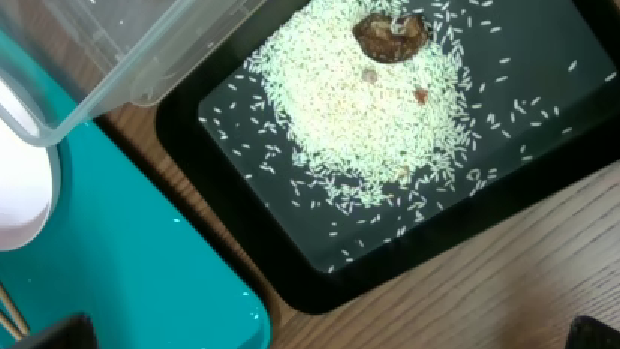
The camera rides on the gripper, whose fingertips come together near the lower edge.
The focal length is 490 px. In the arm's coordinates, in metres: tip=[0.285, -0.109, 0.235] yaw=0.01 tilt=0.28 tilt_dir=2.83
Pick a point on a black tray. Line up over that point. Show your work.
Black tray: pixel (617, 111)
Going straight down, the gripper lands at: (428, 96)
Error right in the picture ≈ 0.111 m
Error up in the picture ≈ -0.001 m
Picture right, in the arm's axes = (cos(yaw), sin(yaw)) = (cos(0.01), sin(0.01)) = (1.000, 0.010)
Picture up, in the arm's axes = (-sin(yaw), cos(yaw)) = (-0.010, 1.000)
Move = error right × picture right + error up × picture up = 0.111 × (1.000, 0.010) + (-0.001) × (-0.010, 1.000) = (0.111, 0.000) m
New position = tip + move = (0.285, -0.109) + (0.111, 0.000) = (0.396, -0.109) m
Length of the move = √(0.111² + 0.000²) = 0.111 m
Lined up before moving (within 0.02 m)? 0.111 ≥ 0.02, so no
